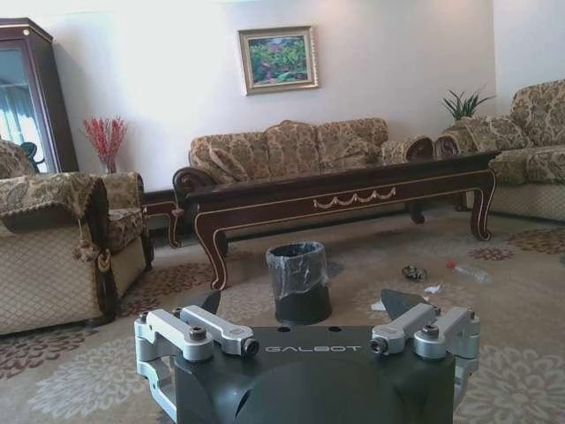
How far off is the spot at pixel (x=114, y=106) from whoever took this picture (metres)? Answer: 3.431 m
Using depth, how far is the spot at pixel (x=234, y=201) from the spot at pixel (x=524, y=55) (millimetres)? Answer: 3745 mm
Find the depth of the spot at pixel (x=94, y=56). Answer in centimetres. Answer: 334.8 cm
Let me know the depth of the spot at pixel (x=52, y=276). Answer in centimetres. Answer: 141.2 cm
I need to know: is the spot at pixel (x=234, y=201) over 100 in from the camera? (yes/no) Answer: No
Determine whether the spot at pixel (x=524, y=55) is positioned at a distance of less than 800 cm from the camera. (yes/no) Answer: Yes
